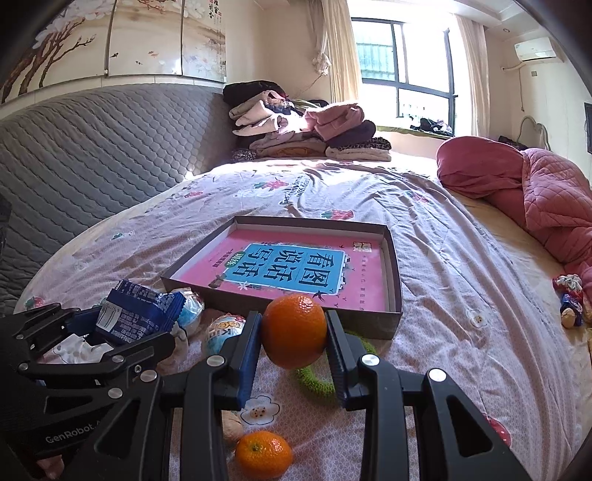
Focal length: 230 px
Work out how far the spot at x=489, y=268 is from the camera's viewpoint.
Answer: 27.9 cm
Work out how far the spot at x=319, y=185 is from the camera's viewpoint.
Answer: 67.1 cm
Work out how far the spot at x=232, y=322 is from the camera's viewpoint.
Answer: 17.7 cm
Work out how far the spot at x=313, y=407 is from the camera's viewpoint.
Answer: 15.8 cm
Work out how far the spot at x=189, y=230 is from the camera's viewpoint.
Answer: 44.7 cm
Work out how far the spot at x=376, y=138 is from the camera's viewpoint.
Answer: 113.7 cm
